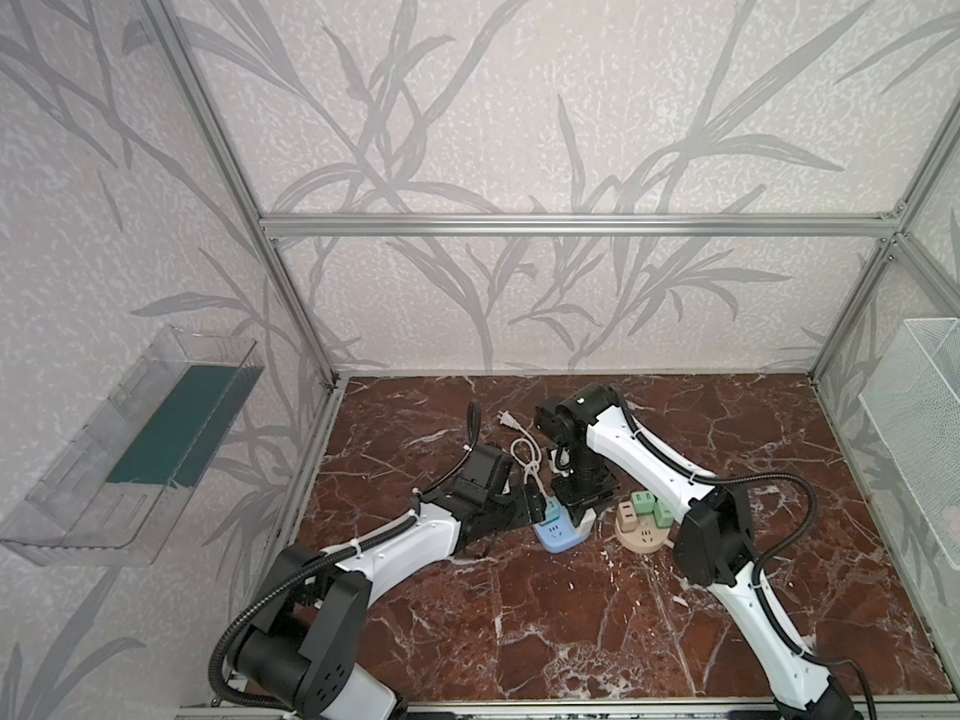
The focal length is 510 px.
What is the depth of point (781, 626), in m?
0.650
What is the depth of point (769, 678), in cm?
68.1
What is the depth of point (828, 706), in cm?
65.4
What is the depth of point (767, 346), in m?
1.235
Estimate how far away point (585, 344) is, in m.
1.228
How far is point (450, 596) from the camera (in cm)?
89.4
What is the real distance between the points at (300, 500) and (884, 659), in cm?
109.8
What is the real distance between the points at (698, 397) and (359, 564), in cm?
90.9
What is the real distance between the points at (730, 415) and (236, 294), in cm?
103.0
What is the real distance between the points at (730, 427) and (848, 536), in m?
0.315
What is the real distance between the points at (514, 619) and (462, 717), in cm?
16.3
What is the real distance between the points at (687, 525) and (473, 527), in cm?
26.9
